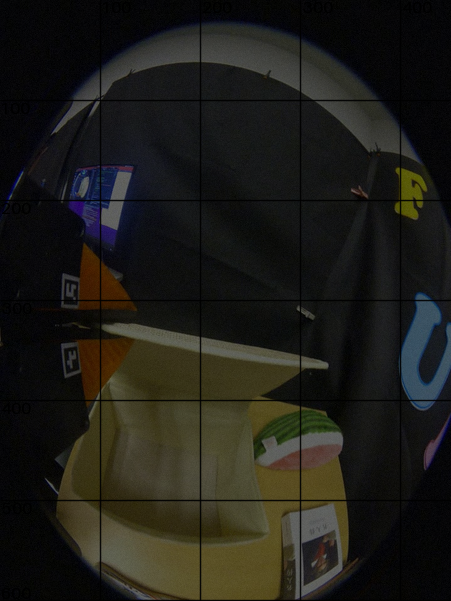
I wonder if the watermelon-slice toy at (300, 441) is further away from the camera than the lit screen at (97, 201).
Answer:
No
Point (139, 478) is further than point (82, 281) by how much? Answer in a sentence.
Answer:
My estimate is 17.0 cm.
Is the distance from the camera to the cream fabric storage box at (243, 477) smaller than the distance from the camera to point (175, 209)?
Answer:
Yes
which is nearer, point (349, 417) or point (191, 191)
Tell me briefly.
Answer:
Looks like point (349, 417).
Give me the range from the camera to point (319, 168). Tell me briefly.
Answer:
Somewhere near 68.1 cm.
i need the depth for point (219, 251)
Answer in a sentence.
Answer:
It's roughly 86.2 cm from the lens.
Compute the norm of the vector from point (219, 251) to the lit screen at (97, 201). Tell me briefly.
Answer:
About 67.5 cm.
